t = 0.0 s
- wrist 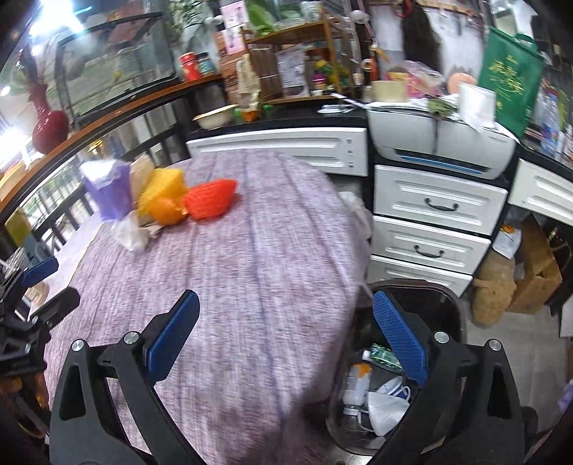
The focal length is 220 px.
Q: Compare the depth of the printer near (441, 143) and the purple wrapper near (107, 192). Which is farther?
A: The printer
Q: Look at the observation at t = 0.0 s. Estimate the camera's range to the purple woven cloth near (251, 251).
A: 24.8 cm
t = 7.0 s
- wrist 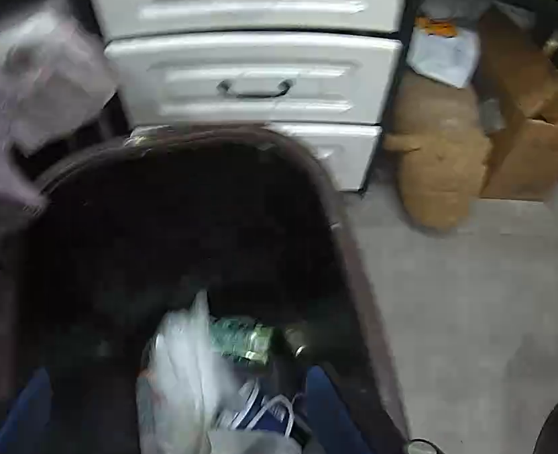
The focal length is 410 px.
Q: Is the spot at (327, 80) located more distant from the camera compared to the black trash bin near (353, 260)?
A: Yes
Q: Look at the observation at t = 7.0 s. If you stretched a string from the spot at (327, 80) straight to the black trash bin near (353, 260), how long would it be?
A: 46.5 cm
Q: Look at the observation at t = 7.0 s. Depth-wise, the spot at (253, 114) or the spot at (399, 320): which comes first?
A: The spot at (253, 114)
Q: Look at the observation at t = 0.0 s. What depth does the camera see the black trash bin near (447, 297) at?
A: 30.9 cm
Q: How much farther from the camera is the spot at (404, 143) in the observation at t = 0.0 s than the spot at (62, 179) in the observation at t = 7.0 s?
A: 21.6 cm
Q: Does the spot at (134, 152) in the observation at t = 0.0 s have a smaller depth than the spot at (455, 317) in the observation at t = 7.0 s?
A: No
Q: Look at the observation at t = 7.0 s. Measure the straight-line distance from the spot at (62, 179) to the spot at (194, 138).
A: 9.5 cm
